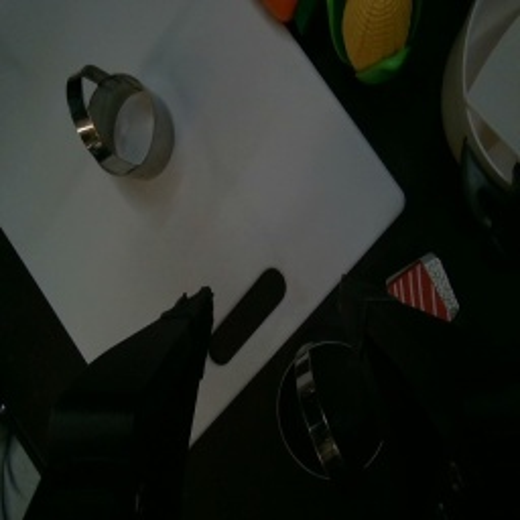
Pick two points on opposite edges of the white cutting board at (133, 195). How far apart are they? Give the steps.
True span ≈ 29.4 cm
Opposite edges: (31, 269), (312, 67)
Apparent span = √((312 − 31)² + (269 − 67)²) = 346 px
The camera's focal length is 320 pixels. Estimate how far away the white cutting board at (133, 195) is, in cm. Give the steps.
Distance = focal length × true span / apparent span = 320 × 29.4 / 346 = 27.2 cm
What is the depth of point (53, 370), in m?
0.309
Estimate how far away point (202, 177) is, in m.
0.269
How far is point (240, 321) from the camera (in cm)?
26.9
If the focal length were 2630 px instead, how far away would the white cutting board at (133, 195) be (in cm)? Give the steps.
Distance = focal length × true span / apparent span = 2630 × 29.4 / 346 = 223.5 cm
